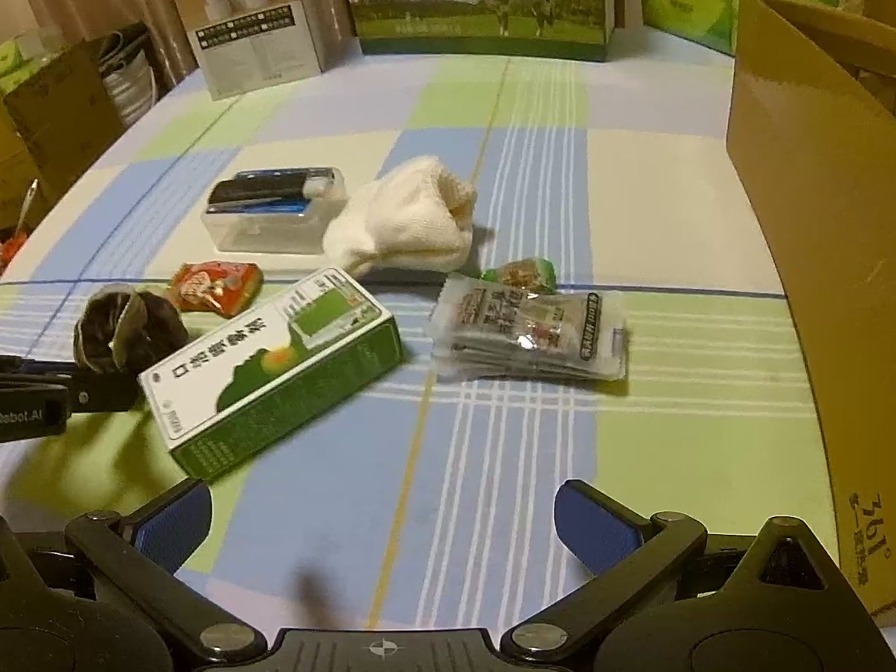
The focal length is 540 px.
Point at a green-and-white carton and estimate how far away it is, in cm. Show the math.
Location: (286, 360)
Edges: (163, 435), (378, 303)
Span in the image = √((378 − 163)² + (435 − 303)²) = 252 px
Real span ≈ 11.0 cm
Depth = focal length × real span ÷ span in the image = 540 × 11.0 ÷ 252 = 23.6 cm
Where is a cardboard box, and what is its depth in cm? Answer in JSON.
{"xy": [251, 23], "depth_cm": 46.5}
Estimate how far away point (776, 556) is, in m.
0.068
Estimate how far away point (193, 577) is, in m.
0.196
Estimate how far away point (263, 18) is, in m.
0.461
